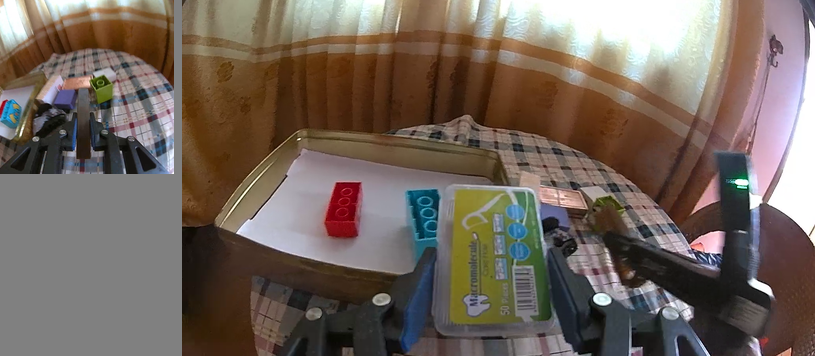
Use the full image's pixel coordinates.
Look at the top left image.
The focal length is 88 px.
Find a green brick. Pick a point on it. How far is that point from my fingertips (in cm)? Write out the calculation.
Where the fingertips would meet: pixel (83, 116), depth ~ 12.9 cm
Green brick: pixel (102, 89), depth ~ 14.0 cm
Ahead = object depth - fingertip depth = 14.0 - 12.9 = 1.1 cm
Right of the fingertips ~ 3.1 cm
Down from the fingertips ~ -4.1 cm
Distance = sqrt(ahead**2 + right**2 + down**2) = sqrt(1.1**2 + 3.1**2 + (-4.1)**2) = 5.3 cm
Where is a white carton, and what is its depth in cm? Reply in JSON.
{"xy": [52, 88], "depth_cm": 17.8}
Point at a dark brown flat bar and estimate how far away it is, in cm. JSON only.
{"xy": [83, 119], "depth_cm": 10.1}
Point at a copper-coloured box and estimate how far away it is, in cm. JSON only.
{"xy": [77, 83], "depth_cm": 20.1}
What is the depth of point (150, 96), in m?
0.134
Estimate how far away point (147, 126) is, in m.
0.104
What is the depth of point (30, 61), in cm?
74.5
